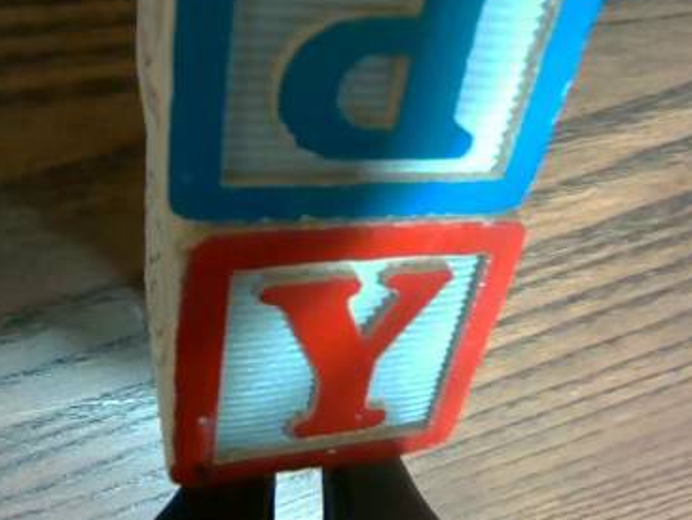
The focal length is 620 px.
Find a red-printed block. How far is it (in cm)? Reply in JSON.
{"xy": [338, 315], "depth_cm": 5.3}
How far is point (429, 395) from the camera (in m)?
0.061
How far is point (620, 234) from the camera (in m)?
0.102
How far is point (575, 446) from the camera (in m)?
0.136
